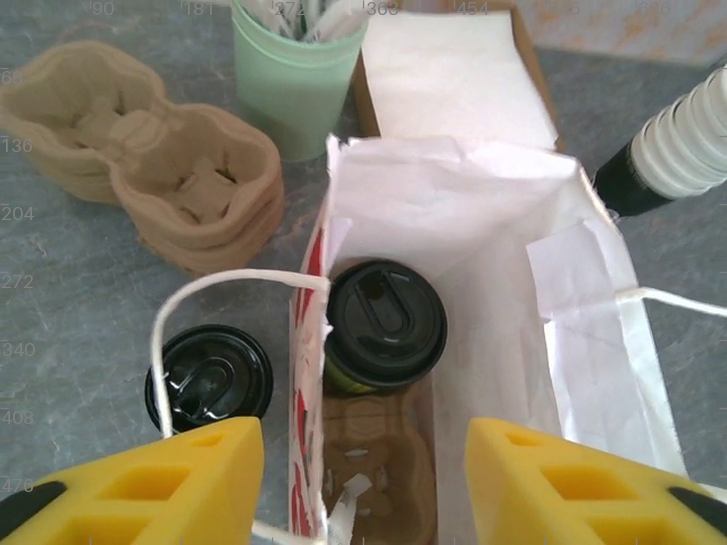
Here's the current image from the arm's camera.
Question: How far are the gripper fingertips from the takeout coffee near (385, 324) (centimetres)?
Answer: The takeout coffee near (385, 324) sits 20.3 centimetres from the gripper's fingertips.

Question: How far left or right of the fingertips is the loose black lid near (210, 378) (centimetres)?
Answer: Lining my fingers up with the loose black lid near (210, 378) takes a sideways move of 11.6 centimetres left.

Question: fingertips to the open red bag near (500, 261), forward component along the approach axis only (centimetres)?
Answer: The gripper's remaining advance to be level with the open red bag near (500, 261) is 16.9 centimetres.

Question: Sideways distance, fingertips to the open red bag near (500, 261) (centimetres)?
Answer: Relative to the jaws, the side-to-side position of the open red bag near (500, 261) is 7.9 centimetres right.

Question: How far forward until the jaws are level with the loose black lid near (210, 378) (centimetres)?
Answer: The approach depth from the fingertips to the loose black lid near (210, 378) is about 19.9 centimetres.

